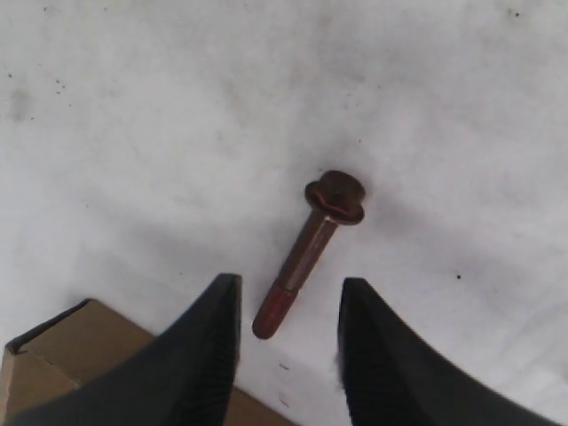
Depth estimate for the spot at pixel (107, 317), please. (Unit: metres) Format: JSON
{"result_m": 0.196}
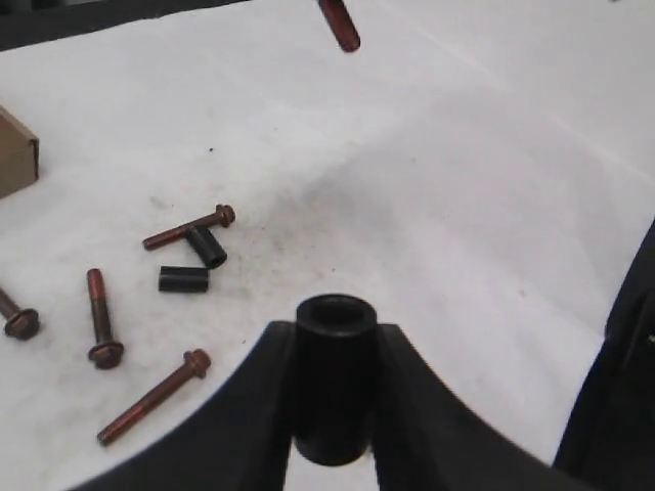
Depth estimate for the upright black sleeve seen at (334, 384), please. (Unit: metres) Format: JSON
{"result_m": 0.103}
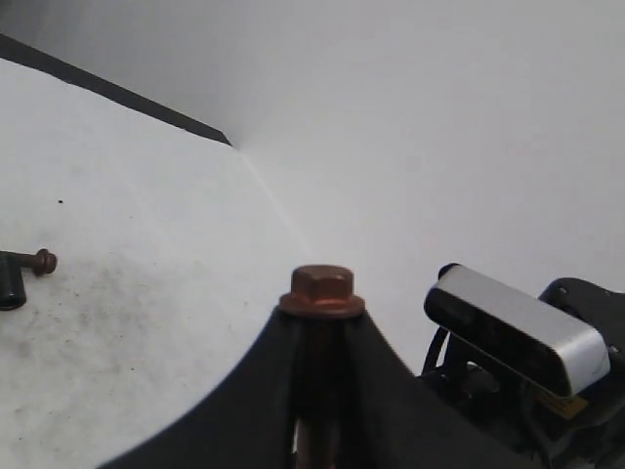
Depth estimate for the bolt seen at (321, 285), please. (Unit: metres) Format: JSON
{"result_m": 0.108}
